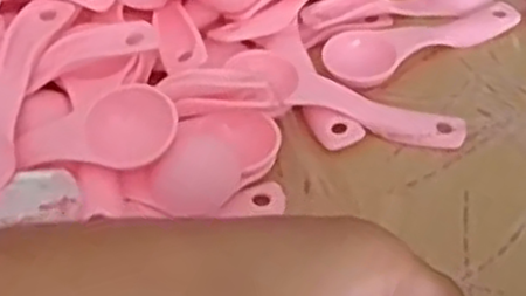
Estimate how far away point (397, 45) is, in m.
0.424
